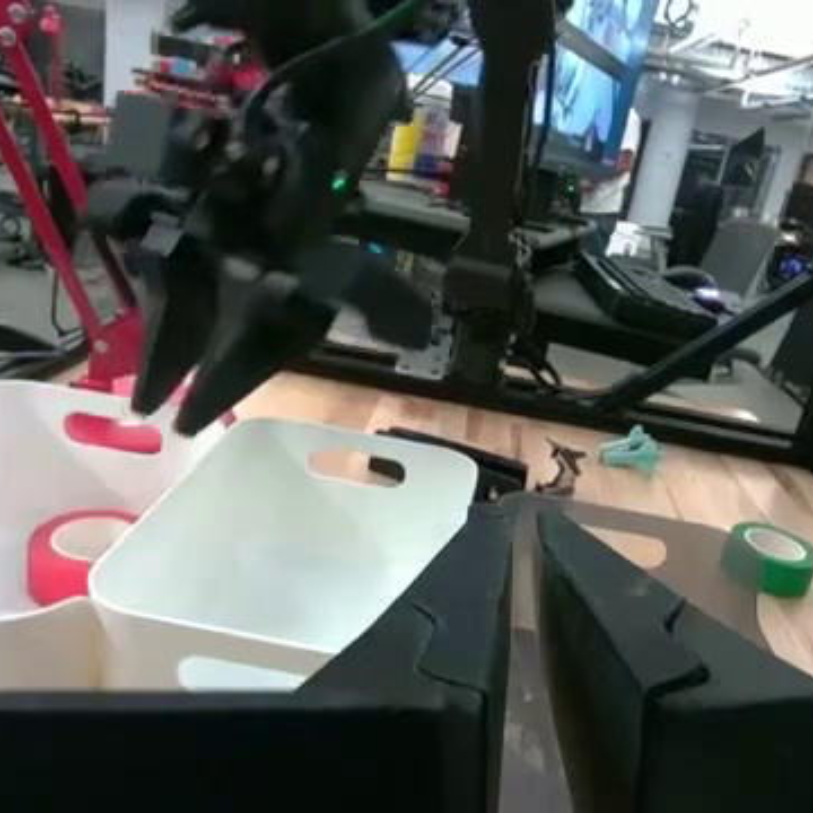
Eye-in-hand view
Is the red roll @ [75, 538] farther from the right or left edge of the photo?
Right
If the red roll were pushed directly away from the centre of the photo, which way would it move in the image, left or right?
Left
